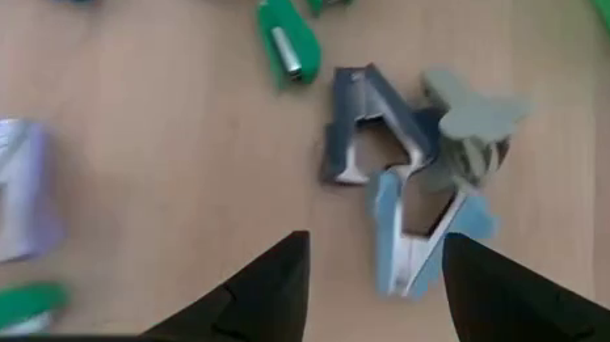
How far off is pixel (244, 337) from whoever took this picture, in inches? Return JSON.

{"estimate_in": 2.3}

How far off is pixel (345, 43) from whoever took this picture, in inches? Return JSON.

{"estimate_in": 7.8}

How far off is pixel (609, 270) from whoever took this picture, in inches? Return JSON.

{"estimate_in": 7.6}

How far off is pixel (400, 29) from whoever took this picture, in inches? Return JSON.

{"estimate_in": 7.9}

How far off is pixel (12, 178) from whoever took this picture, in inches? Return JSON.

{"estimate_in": 6.5}

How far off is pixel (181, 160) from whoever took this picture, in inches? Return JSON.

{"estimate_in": 7.3}

